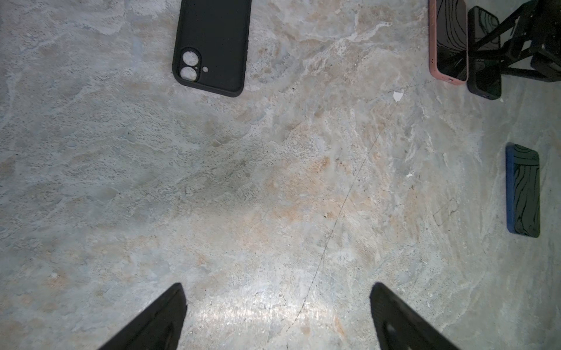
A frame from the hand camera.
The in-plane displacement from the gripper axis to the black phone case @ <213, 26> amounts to 6.9 cm left and 13.5 cm up.
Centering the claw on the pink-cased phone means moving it 25.5 cm right and 9.8 cm up.
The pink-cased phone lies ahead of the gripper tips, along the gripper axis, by 29.1 cm.
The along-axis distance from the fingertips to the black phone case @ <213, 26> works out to 21.6 cm.
